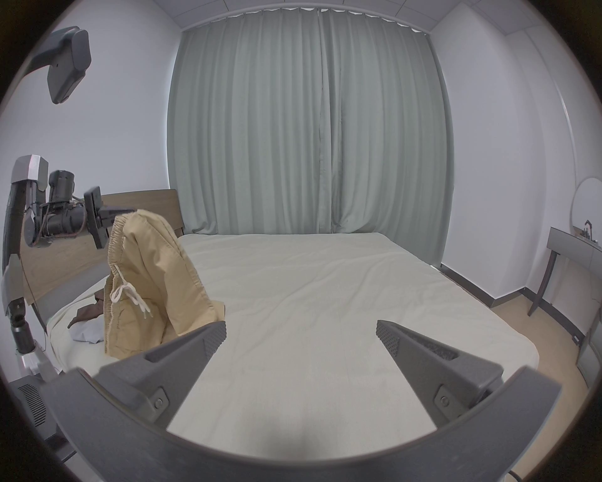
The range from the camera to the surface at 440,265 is 144 centimeters.
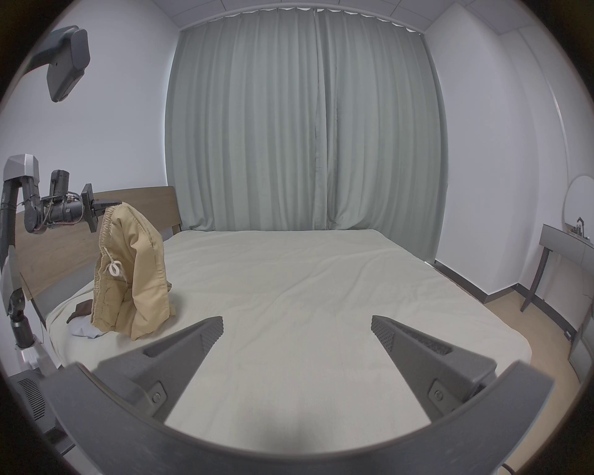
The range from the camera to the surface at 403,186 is 130 centimeters.
